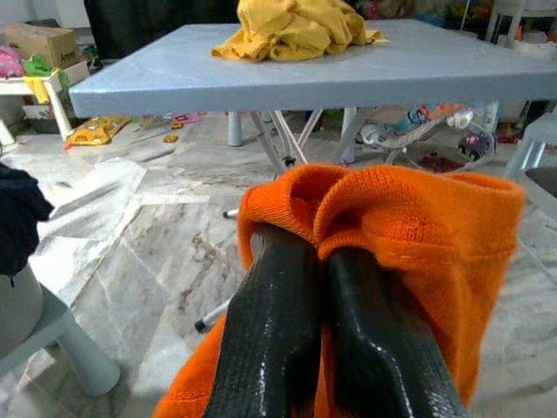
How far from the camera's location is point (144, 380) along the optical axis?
895 millimetres

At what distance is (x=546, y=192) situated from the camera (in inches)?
33.59

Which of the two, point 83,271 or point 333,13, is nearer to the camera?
point 333,13

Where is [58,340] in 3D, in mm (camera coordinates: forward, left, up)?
(747, 461, -286)

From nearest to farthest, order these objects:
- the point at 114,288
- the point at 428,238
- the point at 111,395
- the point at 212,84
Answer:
the point at 428,238, the point at 212,84, the point at 111,395, the point at 114,288

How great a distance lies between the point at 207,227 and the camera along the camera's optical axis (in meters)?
1.417

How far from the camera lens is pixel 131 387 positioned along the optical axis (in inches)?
34.75

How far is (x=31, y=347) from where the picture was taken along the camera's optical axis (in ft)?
2.237

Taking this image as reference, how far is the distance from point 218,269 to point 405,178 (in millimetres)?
1189

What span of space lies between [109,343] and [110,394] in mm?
148

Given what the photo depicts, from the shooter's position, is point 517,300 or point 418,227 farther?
point 517,300

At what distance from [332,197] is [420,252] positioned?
0.021 metres

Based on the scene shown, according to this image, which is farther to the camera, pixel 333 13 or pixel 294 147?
pixel 294 147

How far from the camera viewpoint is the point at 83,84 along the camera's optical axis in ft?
1.871

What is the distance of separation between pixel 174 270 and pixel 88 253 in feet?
1.189

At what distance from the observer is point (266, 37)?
0.624 metres

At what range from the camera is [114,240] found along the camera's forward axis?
1.367 metres

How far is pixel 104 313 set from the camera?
1072 millimetres

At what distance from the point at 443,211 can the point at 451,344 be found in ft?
0.095

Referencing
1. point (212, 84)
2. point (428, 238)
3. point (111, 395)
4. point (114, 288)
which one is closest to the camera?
point (428, 238)

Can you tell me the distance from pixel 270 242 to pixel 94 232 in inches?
60.50

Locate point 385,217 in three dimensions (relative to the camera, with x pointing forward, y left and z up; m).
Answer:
(0.073, -0.023, -0.002)

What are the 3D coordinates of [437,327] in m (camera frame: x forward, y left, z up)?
(0.075, -0.034, -0.026)
